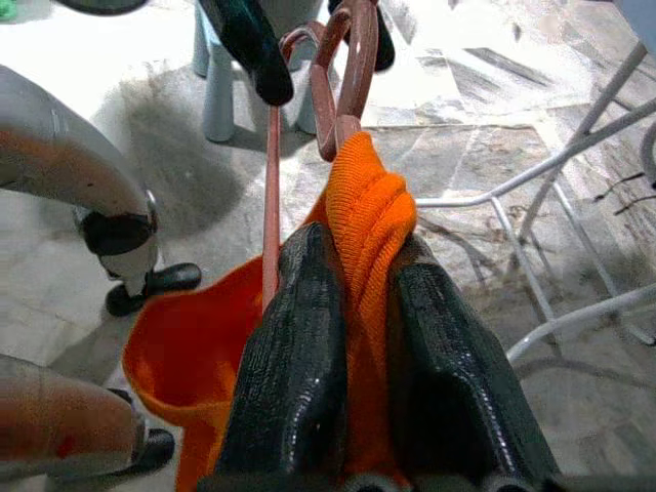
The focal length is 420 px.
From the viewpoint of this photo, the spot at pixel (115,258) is 0.552 metres away.
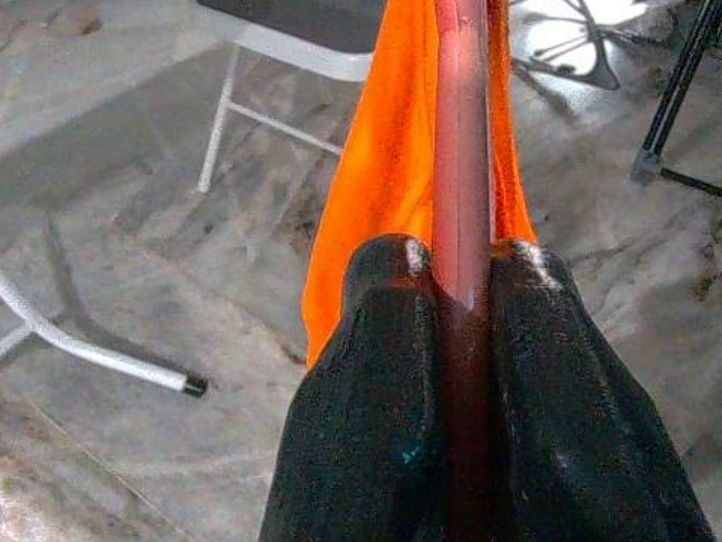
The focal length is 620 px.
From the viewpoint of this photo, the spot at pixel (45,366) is 0.965 metres away.
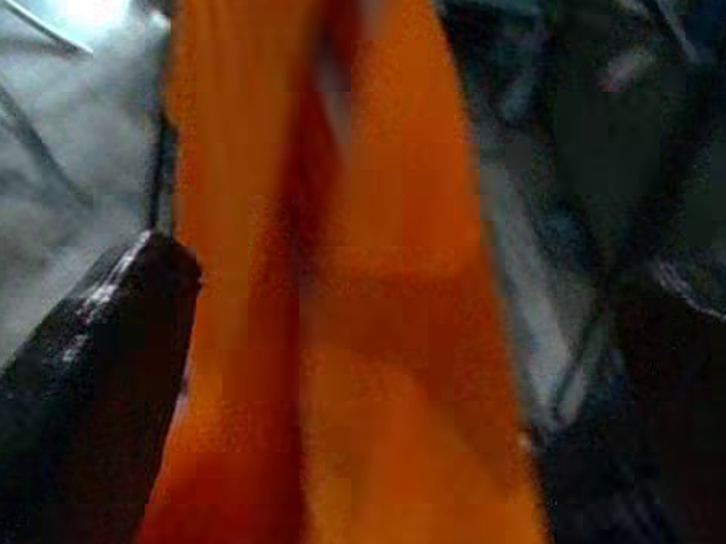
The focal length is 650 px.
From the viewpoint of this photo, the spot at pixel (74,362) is 0.065 metres away.
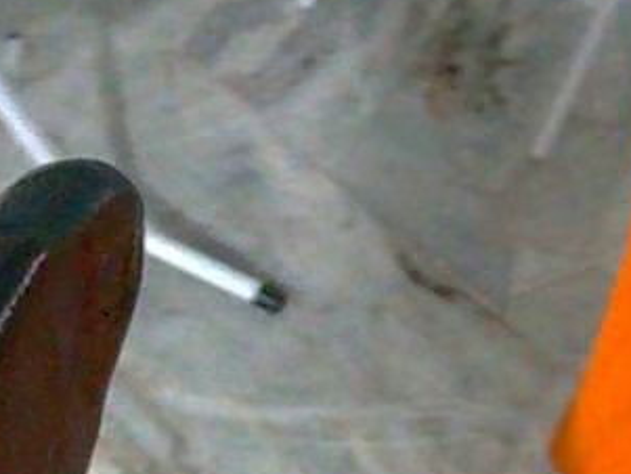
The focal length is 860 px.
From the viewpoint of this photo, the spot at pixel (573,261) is 0.898 metres away.
